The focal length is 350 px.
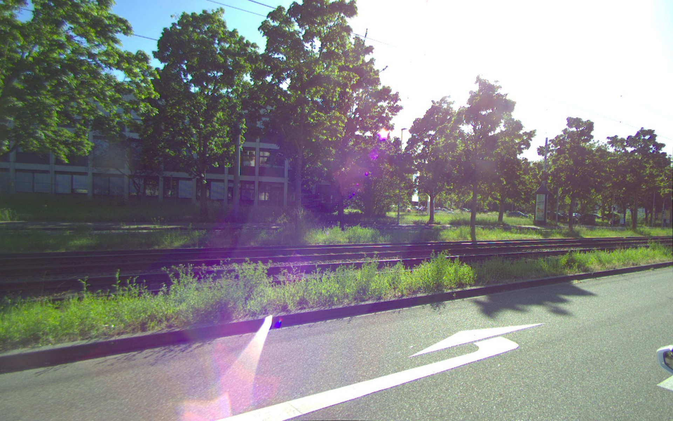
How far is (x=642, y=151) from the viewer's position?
31.4 m

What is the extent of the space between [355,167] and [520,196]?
2524 centimetres

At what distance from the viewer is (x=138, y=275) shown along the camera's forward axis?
7248mm

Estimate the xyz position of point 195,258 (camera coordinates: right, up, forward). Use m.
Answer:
(-3.82, -1.16, 9.21)

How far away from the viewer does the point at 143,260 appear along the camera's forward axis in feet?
28.2

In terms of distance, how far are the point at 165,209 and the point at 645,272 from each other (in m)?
29.6

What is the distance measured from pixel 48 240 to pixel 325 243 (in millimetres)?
8812

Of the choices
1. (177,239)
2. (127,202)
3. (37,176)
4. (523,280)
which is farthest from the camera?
(37,176)

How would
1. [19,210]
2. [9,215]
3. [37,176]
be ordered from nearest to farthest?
1. [9,215]
2. [19,210]
3. [37,176]

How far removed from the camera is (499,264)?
765cm

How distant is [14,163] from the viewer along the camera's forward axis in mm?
36579

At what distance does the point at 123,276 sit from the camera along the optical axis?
23.3 feet

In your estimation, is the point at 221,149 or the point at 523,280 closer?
the point at 523,280

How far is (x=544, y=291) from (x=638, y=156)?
3531 centimetres

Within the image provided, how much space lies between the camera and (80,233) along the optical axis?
12409 mm

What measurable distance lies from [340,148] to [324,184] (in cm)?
1763

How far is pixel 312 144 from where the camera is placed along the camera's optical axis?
26962 millimetres

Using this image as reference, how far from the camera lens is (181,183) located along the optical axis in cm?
4074

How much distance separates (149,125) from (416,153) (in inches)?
953

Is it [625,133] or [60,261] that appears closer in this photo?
[60,261]

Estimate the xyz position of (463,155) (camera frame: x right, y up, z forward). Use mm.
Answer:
(6996, 3070, 19358)

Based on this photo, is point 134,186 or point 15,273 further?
point 134,186

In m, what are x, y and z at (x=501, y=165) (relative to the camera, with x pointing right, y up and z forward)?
(9.48, 2.67, 20.09)
